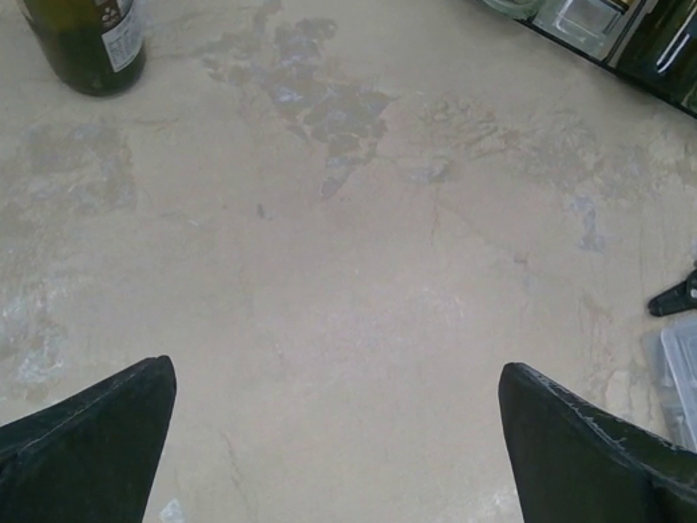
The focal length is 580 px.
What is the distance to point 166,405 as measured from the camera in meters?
0.145

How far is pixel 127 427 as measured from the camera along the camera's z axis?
0.119 m

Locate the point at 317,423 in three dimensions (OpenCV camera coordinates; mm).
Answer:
(-23, 123, 438)

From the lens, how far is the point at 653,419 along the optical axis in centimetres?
49.4

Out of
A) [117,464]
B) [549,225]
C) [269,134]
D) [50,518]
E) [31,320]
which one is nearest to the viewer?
[50,518]

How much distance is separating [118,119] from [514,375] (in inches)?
16.75

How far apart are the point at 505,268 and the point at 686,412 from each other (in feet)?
0.631

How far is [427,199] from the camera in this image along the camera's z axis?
1.656 ft

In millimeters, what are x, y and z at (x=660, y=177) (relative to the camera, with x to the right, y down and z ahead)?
(308, -83, 561)

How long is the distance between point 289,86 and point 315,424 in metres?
0.285

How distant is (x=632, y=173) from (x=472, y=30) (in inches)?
8.20

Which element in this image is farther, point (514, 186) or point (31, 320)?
point (514, 186)

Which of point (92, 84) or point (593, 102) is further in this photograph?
point (593, 102)

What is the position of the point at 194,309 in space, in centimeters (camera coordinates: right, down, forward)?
(-11.7, 3.7, 44.2)

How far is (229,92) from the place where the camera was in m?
0.493

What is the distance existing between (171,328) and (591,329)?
35.5 cm

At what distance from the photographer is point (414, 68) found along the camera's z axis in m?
0.536

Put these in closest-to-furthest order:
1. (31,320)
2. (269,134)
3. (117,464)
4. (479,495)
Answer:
(117,464), (31,320), (479,495), (269,134)

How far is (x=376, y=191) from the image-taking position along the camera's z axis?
49.7cm

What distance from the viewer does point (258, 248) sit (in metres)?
0.464

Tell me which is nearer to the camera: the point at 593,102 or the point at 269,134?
the point at 269,134

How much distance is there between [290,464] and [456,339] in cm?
16.7

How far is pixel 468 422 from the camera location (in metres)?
0.462
